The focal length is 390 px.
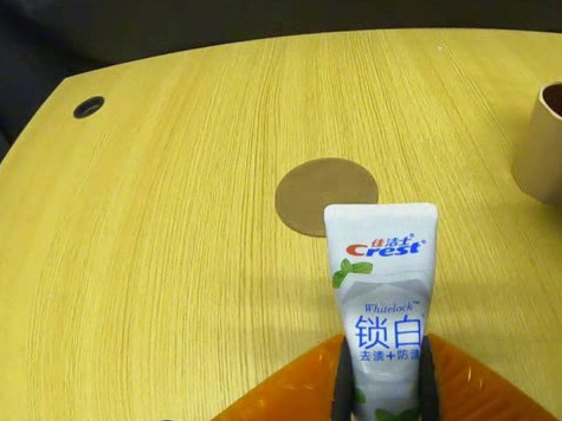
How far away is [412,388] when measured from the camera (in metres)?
0.115

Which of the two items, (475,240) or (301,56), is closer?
(475,240)

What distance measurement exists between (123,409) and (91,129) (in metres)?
0.452

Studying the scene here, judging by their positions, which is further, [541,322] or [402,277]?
[541,322]

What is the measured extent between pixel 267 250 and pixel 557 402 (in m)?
0.279

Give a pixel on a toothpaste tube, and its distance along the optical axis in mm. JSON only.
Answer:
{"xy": [383, 312], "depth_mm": 121}

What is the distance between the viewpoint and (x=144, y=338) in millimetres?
295

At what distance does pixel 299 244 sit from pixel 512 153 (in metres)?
0.262

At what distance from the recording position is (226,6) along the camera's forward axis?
2.021 ft

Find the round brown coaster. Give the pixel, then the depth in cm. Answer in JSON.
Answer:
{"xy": [325, 195], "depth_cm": 36.4}

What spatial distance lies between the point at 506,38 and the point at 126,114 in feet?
2.339

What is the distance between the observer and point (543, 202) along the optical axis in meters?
0.306

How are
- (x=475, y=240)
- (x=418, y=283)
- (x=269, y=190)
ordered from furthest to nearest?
(x=269, y=190) > (x=475, y=240) > (x=418, y=283)

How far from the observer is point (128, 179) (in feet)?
1.425

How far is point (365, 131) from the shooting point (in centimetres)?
42.5

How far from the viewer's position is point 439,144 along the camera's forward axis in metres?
0.388

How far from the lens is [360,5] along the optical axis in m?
0.598

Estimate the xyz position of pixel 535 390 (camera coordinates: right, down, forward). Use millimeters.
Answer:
(171, 158, 203)

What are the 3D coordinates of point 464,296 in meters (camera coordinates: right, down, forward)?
(0.141, 0.080, 0.268)
